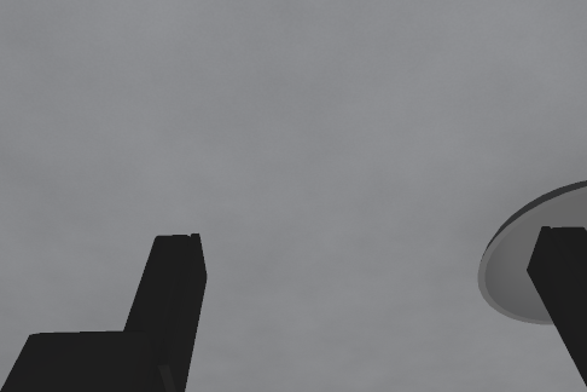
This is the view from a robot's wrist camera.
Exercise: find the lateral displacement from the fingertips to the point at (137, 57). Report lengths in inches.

2.7 inches left

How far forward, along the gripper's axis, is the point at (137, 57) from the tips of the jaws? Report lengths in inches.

3.1 inches

